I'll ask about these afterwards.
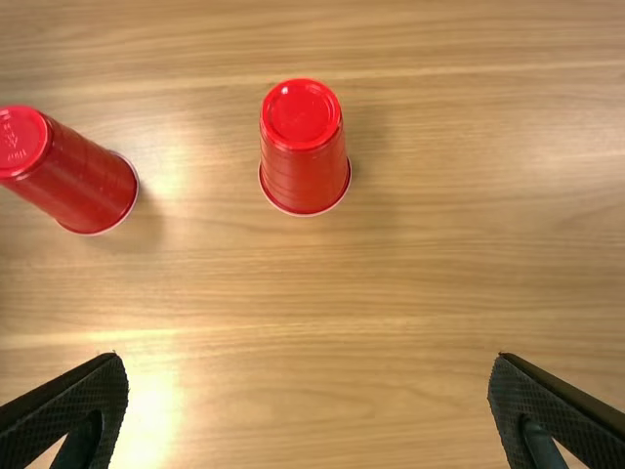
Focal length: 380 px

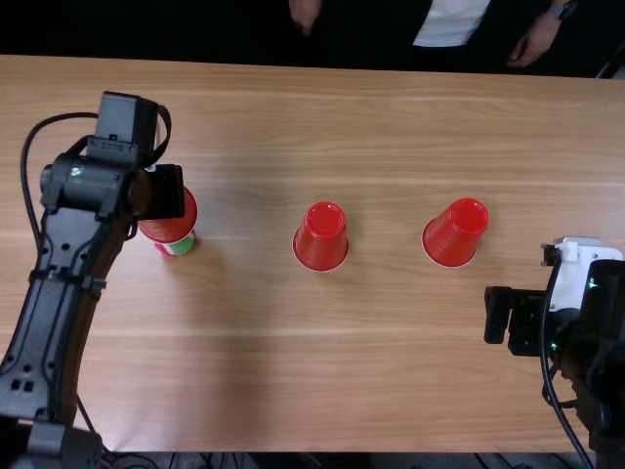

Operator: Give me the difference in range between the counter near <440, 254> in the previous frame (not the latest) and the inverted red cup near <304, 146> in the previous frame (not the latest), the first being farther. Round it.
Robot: 9 cm
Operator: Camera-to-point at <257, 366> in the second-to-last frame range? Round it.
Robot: 35 cm
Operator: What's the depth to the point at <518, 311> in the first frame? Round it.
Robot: 36 cm
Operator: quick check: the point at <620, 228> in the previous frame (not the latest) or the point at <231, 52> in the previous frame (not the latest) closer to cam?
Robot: The point at <620, 228> in the previous frame (not the latest)
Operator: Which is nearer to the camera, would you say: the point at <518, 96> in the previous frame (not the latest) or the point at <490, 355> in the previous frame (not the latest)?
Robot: The point at <490, 355> in the previous frame (not the latest)
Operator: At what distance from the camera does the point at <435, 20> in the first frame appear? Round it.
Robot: 44 cm
